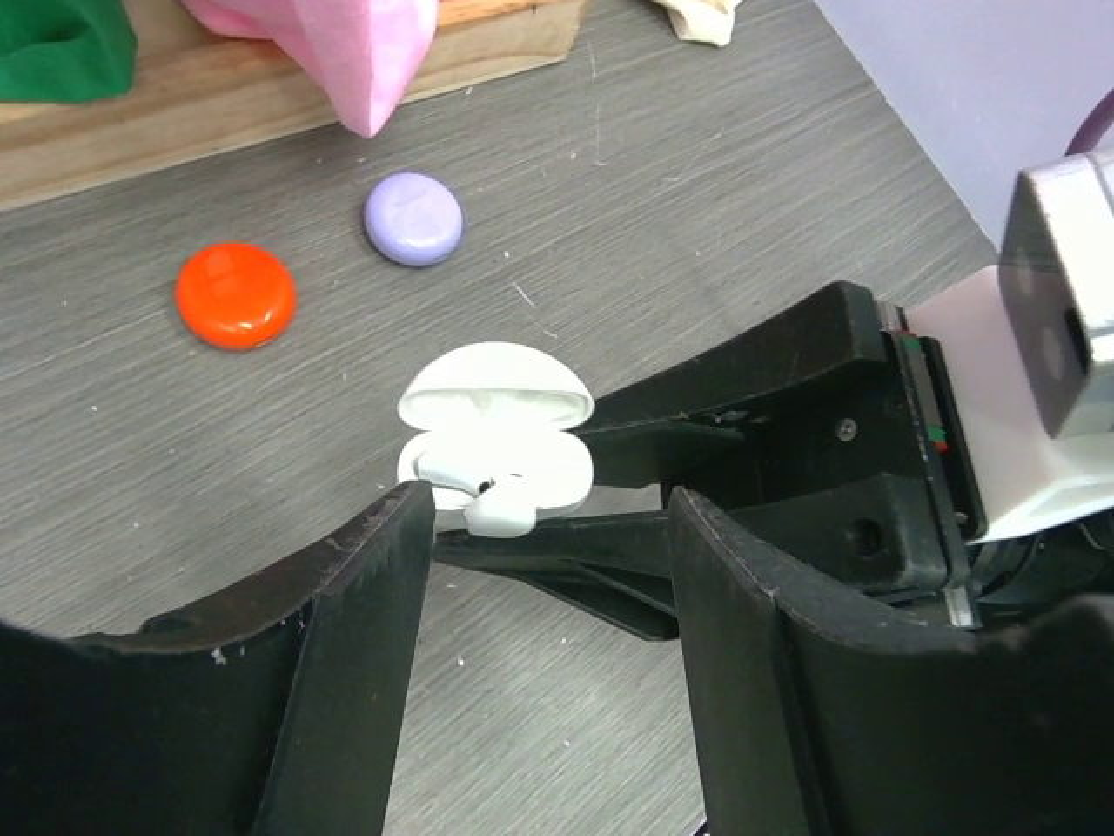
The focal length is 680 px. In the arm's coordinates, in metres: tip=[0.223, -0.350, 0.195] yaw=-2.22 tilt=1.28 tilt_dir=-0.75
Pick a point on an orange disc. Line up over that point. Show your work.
Orange disc: pixel (237, 296)
Where the gripper would land: (521, 516)
Offset right in the picture ≈ -0.093 m
Offset up in the picture ≈ 0.119 m
Picture right, in the arm's axes = (cos(yaw), sin(yaw)) = (cos(-2.22), sin(-2.22)) = (-0.605, -0.797)
Picture up, in the arm's axes = (-sin(yaw), cos(yaw)) = (0.797, -0.605)
Move = offset right × picture right + offset up × picture up = -0.093 × (-0.605, -0.797) + 0.119 × (0.797, -0.605) = (0.151, 0.002) m
Target = tip + move = (0.223, -0.350) + (0.151, 0.002) = (0.374, -0.348) m
Length of the move = √(0.151² + 0.002²) = 0.151 m
Lined up before moving (within 0.02 m)? 0.151 ≥ 0.02, so no
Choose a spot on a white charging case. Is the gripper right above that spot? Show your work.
White charging case: pixel (505, 401)
Where the gripper would land: (521, 516)
Offset right in the picture ≈ -0.008 m
Offset up in the picture ≈ 0.027 m
Picture right, in the arm's axes = (cos(yaw), sin(yaw)) = (cos(-2.22), sin(-2.22)) = (-0.605, -0.797)
Picture up, in the arm's axes = (-sin(yaw), cos(yaw)) = (0.797, -0.605)
Move = offset right × picture right + offset up × picture up = -0.008 × (-0.605, -0.797) + 0.027 × (0.797, -0.605) = (0.026, -0.010) m
Target = tip + move = (0.223, -0.350) + (0.026, -0.010) = (0.249, -0.360) m
Length of the move = √(0.026² + (-0.010)²) = 0.028 m
Lined up (within 0.02 m)? 0.028 ≥ 0.02, so no
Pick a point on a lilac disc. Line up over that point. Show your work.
Lilac disc: pixel (411, 216)
Where the gripper would land: (521, 516)
Offset right in the picture ≈ -0.023 m
Offset up in the picture ≈ 0.179 m
Picture right, in the arm's axes = (cos(yaw), sin(yaw)) = (cos(-2.22), sin(-2.22)) = (-0.605, -0.797)
Picture up, in the arm's axes = (-sin(yaw), cos(yaw)) = (0.797, -0.605)
Move = offset right × picture right + offset up × picture up = -0.023 × (-0.605, -0.797) + 0.179 × (0.797, -0.605) = (0.157, -0.090) m
Target = tip + move = (0.223, -0.350) + (0.157, -0.090) = (0.380, -0.440) m
Length of the move = √(0.157² + (-0.090)²) = 0.181 m
Lined up before moving (within 0.02 m)? 0.181 ≥ 0.02, so no
